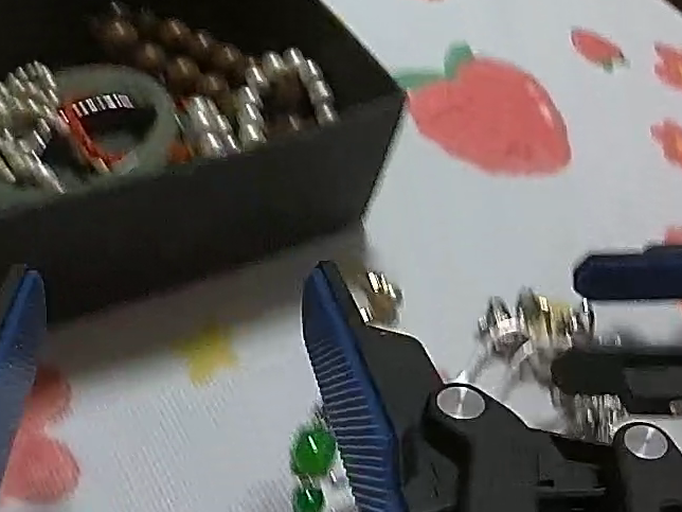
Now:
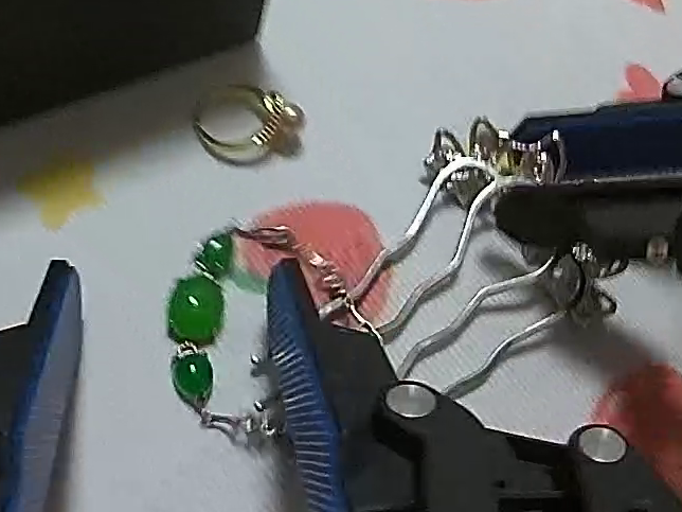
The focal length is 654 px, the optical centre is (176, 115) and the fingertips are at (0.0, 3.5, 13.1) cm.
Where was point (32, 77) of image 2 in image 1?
[184, 260]
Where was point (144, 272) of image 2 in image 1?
[272, 421]
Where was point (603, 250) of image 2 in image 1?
[635, 405]
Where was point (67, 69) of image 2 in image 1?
[212, 253]
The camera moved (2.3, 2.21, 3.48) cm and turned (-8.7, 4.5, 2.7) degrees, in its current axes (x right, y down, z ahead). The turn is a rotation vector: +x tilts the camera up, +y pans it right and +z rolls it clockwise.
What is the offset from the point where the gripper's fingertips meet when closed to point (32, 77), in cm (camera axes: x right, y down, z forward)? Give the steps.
In image 1: (184, 260)
Lens distortion: small
Corrected for the turn = (184, 260) rotated by (8.7, -4.5, -2.7) degrees = (137, 159)
Shift in x = 137 - 32 = 105 px
Pixels from centre = 137 - 176 = -39 px
Depth = (focal length * move right - pixels from centre * move ahead) / shift = (654 * 2.3 - (-39) * 3.48) / 105 = (1504.2 - (-135.72)) / 105 = 1639.92 / 105 = 15.6 cm
Right of the camera = (x - centre x) * depth / focal length = (32 - 176) * 15.6 / 654 = -3.4 cm
Down from the camera = (y - centre y) * depth / focal length = (77 - 115) * 15.6 / 654 = -0.9 cm
From the fingertips = (right, down, depth) - fingertips = (-3.4, -0.9, 15.6) - (0.0, 3.5, 13.1) = (-3.4, -4.4, 2.5) cm
Between the fingers? no
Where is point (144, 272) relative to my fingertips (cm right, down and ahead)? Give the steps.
In image 1: (272, 421)
Lens distortion: too large to triangulate
Estimated depth ≈ 13.8 cm
Right of the camera = (x - centre x) * depth / focal length = (144 - 176) * 13.8 / 654 = -0.7 cm
Down from the camera = (y - centre y) * depth / focal length = (272 - 115) * 13.8 / 654 = 3.3 cm
From the fingertips = (right, down, depth) - fingertips = (-0.7, 3.3, 13.8) - (0.0, 3.5, 13.1) = (-0.7, -0.2, 0.7) cm
Between the fingers? maybe
